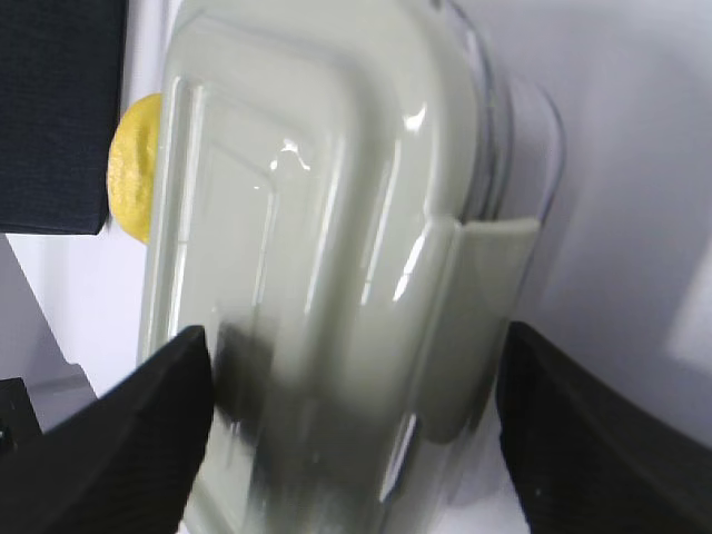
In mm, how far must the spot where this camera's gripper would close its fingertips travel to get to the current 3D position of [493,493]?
50

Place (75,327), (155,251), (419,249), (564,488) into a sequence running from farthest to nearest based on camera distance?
(75,327) → (155,251) → (564,488) → (419,249)

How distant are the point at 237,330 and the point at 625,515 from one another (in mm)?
71

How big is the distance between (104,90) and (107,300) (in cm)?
14.4

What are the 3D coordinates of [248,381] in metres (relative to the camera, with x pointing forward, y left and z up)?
(0.103, 0.021, -0.025)

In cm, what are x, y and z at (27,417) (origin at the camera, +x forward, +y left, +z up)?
(57.1, 34.4, -17.7)

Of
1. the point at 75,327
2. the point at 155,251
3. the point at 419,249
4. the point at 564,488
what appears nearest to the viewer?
the point at 419,249

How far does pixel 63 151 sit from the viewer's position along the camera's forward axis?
333 millimetres

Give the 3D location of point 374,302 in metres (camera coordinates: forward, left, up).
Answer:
(0.073, -0.002, -0.007)

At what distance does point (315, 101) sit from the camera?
77mm

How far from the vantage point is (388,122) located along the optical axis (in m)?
0.069

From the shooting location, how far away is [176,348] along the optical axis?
0.103m

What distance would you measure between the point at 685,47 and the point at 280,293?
0.264ft

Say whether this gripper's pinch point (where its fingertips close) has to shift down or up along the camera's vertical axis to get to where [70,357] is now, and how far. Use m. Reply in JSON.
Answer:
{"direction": "down", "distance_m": 0.073}

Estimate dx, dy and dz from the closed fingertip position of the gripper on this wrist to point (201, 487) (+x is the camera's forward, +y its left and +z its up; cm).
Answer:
(0.7, 3.5, -3.1)

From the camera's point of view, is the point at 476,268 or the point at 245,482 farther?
the point at 245,482

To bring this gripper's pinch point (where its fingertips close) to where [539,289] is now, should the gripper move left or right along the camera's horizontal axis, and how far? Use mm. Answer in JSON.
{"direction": "right", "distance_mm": 41}

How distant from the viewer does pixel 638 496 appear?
65mm

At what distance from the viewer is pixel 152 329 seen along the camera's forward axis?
142 millimetres

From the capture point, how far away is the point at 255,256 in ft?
0.322

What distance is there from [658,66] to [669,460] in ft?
0.219

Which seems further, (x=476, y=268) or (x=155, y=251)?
(x=155, y=251)

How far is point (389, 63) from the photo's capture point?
71 millimetres

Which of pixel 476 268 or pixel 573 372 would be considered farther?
pixel 573 372

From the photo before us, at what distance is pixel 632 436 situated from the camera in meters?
0.076

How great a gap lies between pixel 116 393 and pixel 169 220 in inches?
2.01

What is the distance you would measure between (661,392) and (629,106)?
0.175ft
